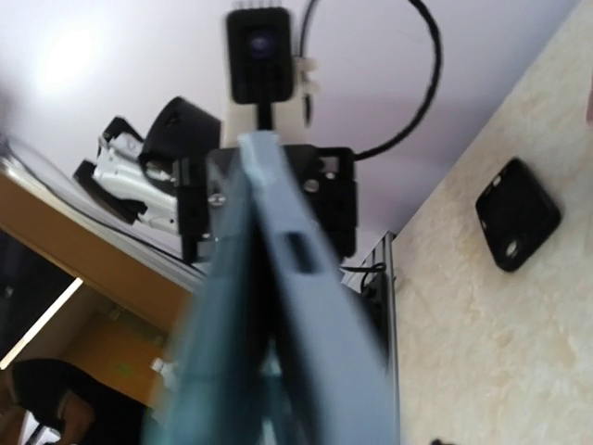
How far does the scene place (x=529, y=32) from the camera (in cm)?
63.1

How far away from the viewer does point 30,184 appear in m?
0.847

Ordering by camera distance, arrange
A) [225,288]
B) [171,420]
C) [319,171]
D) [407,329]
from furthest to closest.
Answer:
[407,329] → [319,171] → [225,288] → [171,420]

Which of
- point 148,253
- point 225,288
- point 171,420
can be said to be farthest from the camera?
point 148,253

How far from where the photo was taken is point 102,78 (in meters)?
0.747

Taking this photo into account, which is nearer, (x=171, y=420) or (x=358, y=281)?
(x=171, y=420)

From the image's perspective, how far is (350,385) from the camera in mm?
67

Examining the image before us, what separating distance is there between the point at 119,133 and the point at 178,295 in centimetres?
125.7

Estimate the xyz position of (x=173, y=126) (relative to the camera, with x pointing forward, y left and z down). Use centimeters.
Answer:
(32.1, 8.2, -6.7)

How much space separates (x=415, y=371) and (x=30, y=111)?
2.562 ft

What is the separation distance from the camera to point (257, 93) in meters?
0.245

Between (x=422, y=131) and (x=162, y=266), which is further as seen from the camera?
(x=162, y=266)

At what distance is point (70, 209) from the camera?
2.791 feet

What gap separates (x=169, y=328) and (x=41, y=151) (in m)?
1.055

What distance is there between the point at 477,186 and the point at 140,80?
0.545 metres

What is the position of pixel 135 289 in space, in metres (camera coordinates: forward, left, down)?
(1.703, 0.582, 0.249)

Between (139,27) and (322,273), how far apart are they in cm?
72.0

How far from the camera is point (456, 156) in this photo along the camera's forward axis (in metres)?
0.732

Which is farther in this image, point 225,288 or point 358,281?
point 358,281

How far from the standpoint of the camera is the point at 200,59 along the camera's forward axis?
27.76 inches

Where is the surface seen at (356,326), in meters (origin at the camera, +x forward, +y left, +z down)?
(0.080, -0.011, 0.018)

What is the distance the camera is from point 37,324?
4774mm

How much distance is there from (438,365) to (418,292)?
14.6 centimetres
